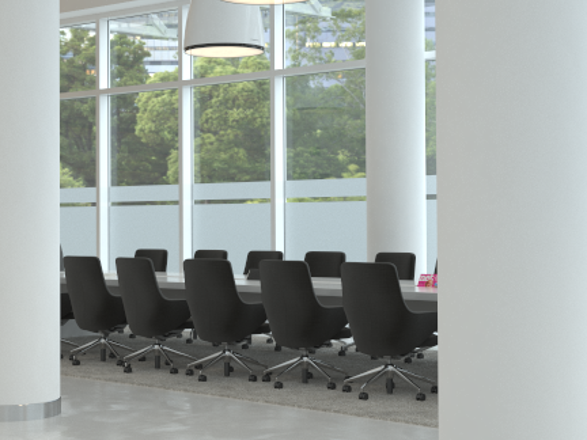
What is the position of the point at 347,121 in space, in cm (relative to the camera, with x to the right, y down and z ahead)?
(65, -120, 1473)

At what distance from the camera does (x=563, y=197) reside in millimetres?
4929

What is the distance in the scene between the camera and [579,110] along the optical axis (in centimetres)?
498

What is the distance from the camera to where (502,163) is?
4.92 meters

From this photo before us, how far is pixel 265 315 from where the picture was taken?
378 inches

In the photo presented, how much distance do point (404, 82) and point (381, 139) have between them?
2.19 ft

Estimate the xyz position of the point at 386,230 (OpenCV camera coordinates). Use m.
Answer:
(1.01, 0.11, 13.25)

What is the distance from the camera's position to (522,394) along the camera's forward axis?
193 inches

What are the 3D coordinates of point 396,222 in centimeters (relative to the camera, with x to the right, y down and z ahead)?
(111, 2, 1323)

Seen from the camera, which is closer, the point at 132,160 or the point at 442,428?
the point at 442,428

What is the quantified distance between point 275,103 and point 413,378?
6.30 m

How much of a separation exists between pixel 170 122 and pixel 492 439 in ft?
39.6

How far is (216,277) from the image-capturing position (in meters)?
9.38

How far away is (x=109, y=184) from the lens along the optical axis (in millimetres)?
17227

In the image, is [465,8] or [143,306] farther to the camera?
[143,306]

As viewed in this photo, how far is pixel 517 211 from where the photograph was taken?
16.1 feet

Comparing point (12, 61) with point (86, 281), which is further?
point (86, 281)

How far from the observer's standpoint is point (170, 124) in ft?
54.2

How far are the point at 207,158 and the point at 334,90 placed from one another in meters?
2.24

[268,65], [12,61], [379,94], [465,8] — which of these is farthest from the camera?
[268,65]

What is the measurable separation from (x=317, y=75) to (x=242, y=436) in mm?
8547

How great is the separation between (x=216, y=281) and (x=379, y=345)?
5.05 feet

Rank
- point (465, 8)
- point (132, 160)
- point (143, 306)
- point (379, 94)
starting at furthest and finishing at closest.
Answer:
point (132, 160), point (379, 94), point (143, 306), point (465, 8)
